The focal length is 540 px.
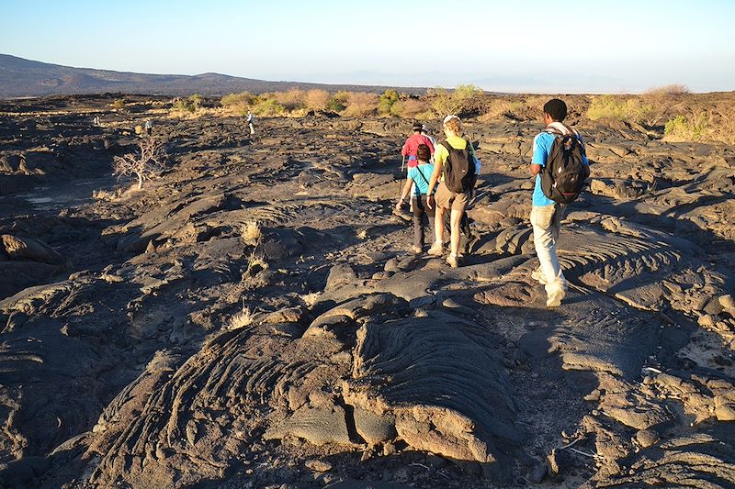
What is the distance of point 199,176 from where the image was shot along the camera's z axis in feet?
59.1

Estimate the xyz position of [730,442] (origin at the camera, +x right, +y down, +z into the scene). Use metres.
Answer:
(2.39, 1.30, 3.53)

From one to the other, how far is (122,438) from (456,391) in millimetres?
2702

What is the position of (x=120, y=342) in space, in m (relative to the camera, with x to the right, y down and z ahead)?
(-3.11, 1.24, 6.78)

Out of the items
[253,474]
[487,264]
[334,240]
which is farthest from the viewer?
[334,240]

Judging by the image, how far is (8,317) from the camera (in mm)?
7270

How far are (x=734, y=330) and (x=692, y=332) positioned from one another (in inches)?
17.5

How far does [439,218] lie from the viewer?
7289 mm

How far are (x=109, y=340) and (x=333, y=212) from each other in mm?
5636

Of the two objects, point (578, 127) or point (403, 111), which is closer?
point (578, 127)

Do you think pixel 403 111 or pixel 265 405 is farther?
pixel 403 111

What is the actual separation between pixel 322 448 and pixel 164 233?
27.3 ft

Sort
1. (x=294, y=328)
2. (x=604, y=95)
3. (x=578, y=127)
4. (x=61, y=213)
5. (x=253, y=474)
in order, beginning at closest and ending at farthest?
(x=253, y=474) < (x=294, y=328) < (x=61, y=213) < (x=578, y=127) < (x=604, y=95)

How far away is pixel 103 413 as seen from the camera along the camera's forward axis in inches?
195

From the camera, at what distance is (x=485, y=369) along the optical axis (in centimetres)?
458

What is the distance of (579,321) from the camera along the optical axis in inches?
215

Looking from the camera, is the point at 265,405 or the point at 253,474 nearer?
the point at 253,474

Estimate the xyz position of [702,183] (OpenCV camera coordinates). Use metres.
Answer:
(7.30, -1.32, 11.72)

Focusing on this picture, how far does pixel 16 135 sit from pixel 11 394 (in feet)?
88.8

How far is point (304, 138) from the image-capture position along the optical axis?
24.7 metres

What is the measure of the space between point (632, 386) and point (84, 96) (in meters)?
75.3

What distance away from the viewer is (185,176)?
1845cm

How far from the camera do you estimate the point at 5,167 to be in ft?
64.4
